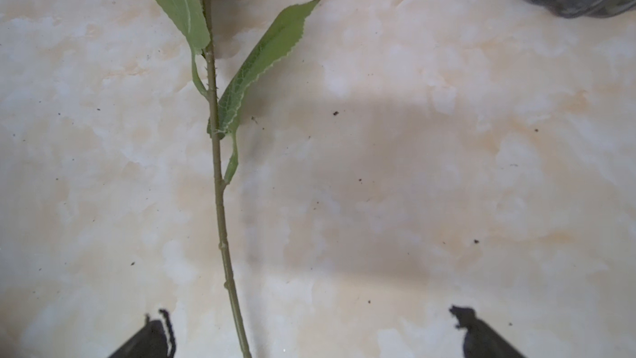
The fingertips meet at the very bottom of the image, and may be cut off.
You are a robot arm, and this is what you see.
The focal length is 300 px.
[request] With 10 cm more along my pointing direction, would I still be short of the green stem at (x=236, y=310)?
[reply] Nope
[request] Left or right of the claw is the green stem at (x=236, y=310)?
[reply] Left
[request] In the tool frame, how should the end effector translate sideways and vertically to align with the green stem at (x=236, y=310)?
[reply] Left 4.3 cm, down 4.5 cm
